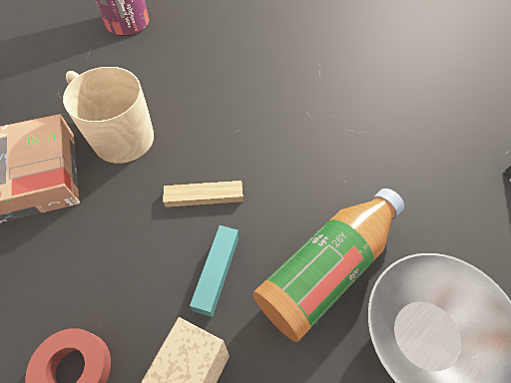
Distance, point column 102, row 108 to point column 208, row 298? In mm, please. About 269 millimeters.
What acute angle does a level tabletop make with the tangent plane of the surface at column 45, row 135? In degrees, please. About 0°.
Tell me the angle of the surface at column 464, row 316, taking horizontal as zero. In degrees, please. About 42°.
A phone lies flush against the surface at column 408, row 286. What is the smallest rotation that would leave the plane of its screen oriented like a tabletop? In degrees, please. About 44°.
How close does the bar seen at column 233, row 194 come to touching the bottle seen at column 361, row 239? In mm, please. About 88 millimeters.
